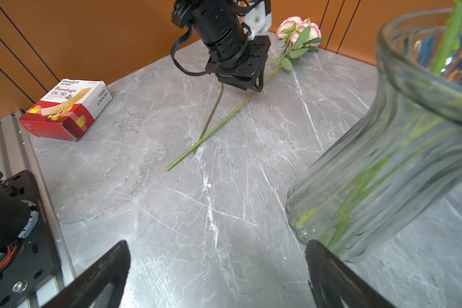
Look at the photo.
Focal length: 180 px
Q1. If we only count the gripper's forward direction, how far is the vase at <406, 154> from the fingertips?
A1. Around 0.028 m forward.

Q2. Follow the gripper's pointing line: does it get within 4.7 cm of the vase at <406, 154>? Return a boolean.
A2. False

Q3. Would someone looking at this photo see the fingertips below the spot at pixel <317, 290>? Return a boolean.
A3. False.

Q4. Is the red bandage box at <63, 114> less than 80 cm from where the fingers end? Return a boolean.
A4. True

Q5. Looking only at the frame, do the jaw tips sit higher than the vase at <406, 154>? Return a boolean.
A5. False.

